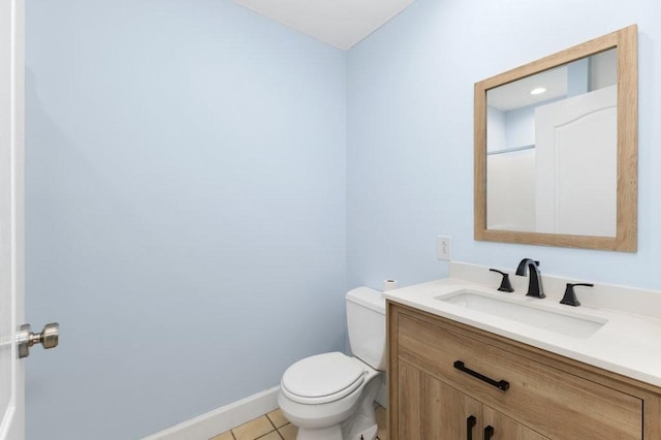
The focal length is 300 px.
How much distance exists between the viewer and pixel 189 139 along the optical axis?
1.55 meters

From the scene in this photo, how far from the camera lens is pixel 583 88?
1.10 m

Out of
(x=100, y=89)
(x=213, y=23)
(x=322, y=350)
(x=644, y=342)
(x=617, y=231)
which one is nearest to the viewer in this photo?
(x=644, y=342)

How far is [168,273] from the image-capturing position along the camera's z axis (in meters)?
1.50

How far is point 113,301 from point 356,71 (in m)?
1.96

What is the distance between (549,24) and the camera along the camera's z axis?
1152 millimetres

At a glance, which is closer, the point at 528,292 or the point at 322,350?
the point at 528,292

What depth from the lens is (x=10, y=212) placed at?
0.54m

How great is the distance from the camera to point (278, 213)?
1.85 meters

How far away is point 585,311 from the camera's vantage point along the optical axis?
1.01 metres

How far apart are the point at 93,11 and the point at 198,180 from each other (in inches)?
32.5

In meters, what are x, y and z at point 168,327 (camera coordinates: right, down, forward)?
(-0.82, 0.55, 1.50)

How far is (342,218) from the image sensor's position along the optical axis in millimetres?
2154

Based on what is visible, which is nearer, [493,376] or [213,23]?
[493,376]

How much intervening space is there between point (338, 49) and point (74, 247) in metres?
1.95

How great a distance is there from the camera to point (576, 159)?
3.67ft

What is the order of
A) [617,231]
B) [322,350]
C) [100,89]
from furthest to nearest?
[322,350], [100,89], [617,231]

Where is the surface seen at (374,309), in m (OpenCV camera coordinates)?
(0.24, 0.49, 1.62)

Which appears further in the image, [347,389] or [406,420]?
[347,389]

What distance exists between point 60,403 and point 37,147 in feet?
3.51

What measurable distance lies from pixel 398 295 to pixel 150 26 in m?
1.71

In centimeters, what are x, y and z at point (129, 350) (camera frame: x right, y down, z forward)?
(-95, 62, 140)

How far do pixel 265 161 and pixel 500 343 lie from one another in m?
1.48
